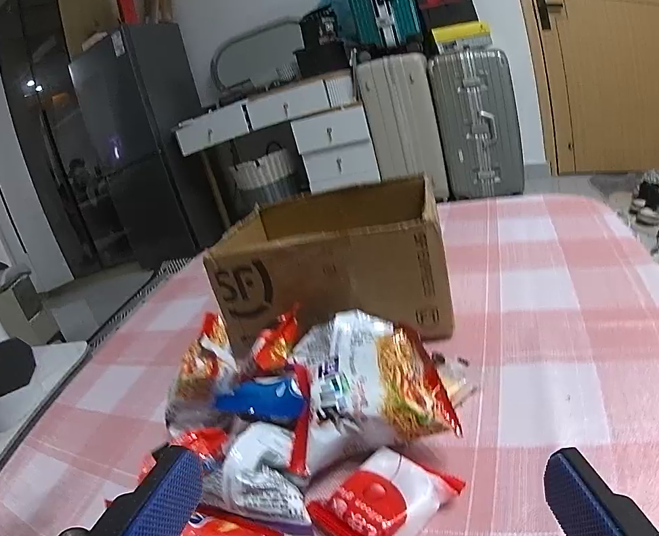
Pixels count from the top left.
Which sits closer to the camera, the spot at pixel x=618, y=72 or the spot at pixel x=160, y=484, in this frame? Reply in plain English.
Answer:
The spot at pixel x=160, y=484 is closest.
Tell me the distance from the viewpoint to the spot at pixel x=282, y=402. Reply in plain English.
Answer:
Approximately 27.4 centimetres.
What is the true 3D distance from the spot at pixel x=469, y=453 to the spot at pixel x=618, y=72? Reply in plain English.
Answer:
About 261.0 centimetres, straight-line.
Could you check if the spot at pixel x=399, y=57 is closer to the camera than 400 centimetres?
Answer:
yes
